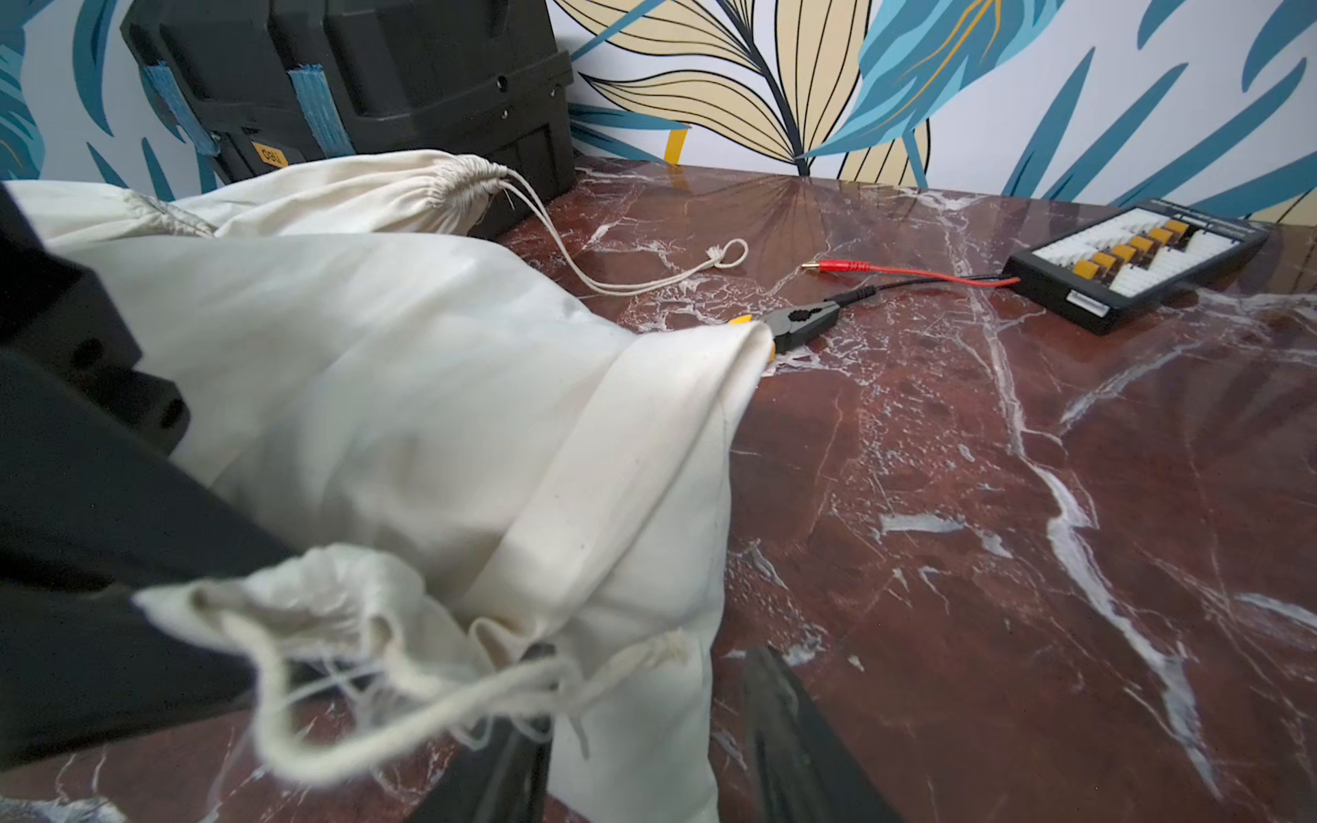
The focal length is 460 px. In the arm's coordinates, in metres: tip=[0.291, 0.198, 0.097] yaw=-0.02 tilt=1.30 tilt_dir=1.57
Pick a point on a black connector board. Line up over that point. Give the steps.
Black connector board: at (1104, 272)
Where the gripper would land: (672, 776)
Gap right in the picture ≈ 0.273 m
Gap up in the picture ≈ 0.224 m
Picture right, in the arm's axes = (cos(yaw), sin(yaw)) = (cos(-0.02), sin(-0.02)) = (1.000, -0.020)
Picture up, in the arm's axes = (-sin(yaw), cos(yaw)) = (0.020, 1.000)
Move = gap right × picture right + gap up × picture up = 0.273 × (1.000, -0.020) + 0.224 × (0.020, 1.000) = (0.277, 0.219) m
New position = tip + move = (0.291, 0.198) + (0.277, 0.219) = (0.568, 0.417) m
Length of the move = √(0.277² + 0.219²) = 0.353 m
Lined up before moving (within 0.02 m)? 0.353 ≥ 0.02, so no
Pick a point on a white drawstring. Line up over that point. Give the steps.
White drawstring: at (619, 289)
Where the gripper would land: (672, 776)
Gap right in the picture ≈ -0.031 m
Gap up in the picture ≈ 0.283 m
Picture right, in the arm's axes = (cos(yaw), sin(yaw)) = (cos(-0.02), sin(-0.02)) = (1.000, -0.020)
Picture up, in the arm's axes = (-sin(yaw), cos(yaw)) = (0.020, 1.000)
Move = gap right × picture right + gap up × picture up = -0.031 × (1.000, -0.020) + 0.283 × (0.020, 1.000) = (-0.025, 0.284) m
New position = tip + move = (0.291, 0.198) + (-0.025, 0.284) = (0.266, 0.482) m
Length of the move = √((-0.025)² + 0.284²) = 0.285 m
Lined up before moving (within 0.02 m)? 0.285 ≥ 0.02, so no
